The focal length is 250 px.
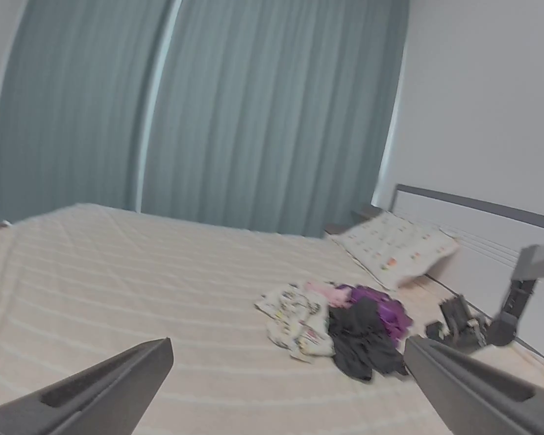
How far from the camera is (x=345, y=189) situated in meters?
1.922

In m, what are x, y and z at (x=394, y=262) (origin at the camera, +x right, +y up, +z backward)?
(0.550, -0.202, -1.060)

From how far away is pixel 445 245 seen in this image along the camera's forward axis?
39.78 inches

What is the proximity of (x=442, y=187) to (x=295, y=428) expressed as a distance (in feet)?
4.306

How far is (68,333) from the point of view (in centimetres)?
44.4

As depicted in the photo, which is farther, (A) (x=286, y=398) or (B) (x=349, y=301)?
(B) (x=349, y=301)

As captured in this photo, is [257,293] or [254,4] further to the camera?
[254,4]

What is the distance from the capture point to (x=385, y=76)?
5.634 feet

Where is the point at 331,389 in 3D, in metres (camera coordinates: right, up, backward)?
(0.118, -0.355, -0.455)

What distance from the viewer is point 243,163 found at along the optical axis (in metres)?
1.789

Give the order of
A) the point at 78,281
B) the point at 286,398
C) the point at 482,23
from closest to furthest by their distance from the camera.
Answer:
the point at 286,398 → the point at 78,281 → the point at 482,23

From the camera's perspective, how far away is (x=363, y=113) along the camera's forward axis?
1.785 metres

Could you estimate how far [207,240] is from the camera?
1.233 meters

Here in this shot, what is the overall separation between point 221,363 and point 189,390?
9.8 cm

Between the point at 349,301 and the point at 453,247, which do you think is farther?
the point at 453,247

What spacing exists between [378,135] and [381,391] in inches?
71.53

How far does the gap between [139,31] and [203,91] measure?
2.347 feet

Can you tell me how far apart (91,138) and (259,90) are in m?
1.298

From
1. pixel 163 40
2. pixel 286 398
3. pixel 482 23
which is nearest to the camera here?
pixel 286 398

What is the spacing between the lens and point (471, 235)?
3.054 ft

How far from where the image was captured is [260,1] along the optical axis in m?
1.536

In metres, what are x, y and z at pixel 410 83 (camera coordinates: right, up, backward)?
(1.006, 0.987, -1.573)

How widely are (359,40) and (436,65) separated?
0.654 m
